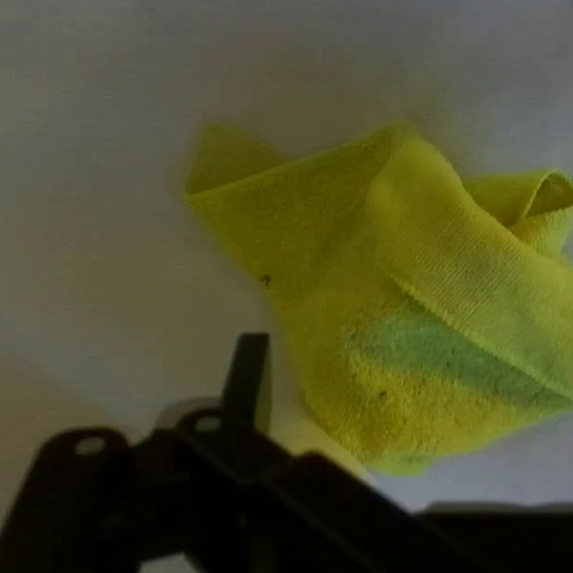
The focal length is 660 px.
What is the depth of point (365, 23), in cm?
32.9
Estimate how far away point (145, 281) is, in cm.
40.4
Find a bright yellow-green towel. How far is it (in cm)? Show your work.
Pixel: (456, 339)
Opposite edges: (366, 136), (467, 450)
Size in pixels = sqrt((467 - 366)**2 + (450 - 136)**2) = 330 px
True size ~ 16.6 cm
Distance = focal length * true size / size in pixels = 660 * 16.6 / 330 = 33.2 cm
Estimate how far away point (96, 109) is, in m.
0.379
